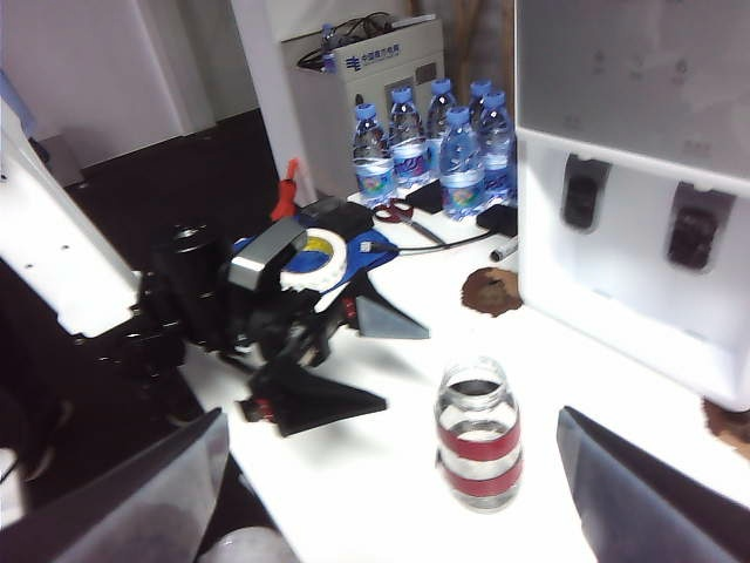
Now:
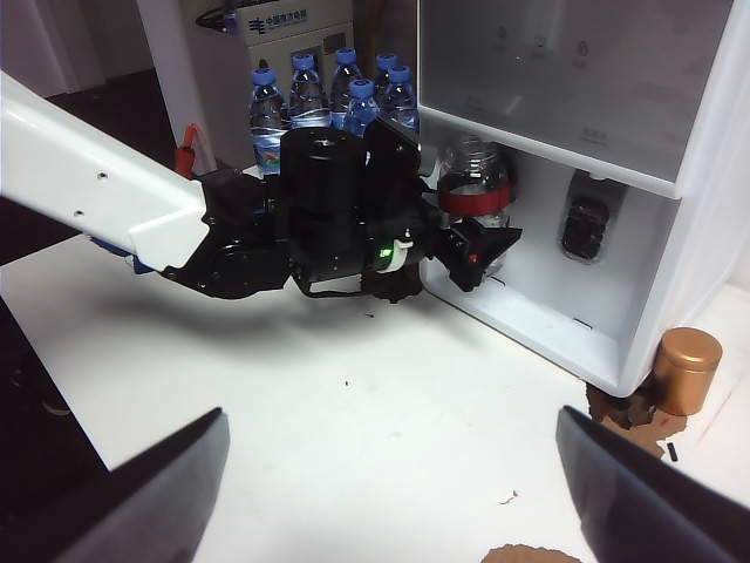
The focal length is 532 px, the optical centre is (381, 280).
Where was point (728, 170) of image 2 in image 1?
out of view
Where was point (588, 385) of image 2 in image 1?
[704, 398]
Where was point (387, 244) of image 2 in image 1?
moved
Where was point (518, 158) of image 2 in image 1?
[619, 173]
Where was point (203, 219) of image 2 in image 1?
moved
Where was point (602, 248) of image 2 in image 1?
[712, 258]
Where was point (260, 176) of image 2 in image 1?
[363, 203]
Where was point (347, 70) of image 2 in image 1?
[442, 100]
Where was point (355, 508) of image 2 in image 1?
[467, 509]
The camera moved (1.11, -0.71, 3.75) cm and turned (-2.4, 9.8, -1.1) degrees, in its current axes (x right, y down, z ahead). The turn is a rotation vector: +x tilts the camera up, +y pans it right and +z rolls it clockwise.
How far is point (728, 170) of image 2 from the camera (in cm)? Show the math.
Same point in image 1: out of view, so can't triangulate
Estimated depth ~ 38.1 cm
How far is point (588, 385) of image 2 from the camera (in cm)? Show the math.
Same point in image 1: (704, 398)
Lens distortion: small
With the camera's turn undone = (704, 398) rotated by (2.4, -9.8, 1.1) degrees = (586, 371)
Shift in y = 371 - 385 = -14 px
Pixels from centre = 371 - 280 = 91 px
Depth = (focal length * move down - pixels from centre * move ahead) / shift = (532 * (-0.71) - 91 * 3.75) / (-14) = (-377.72 - 341.25) / (-14) = -718.97 / (-14) = 51.4 cm
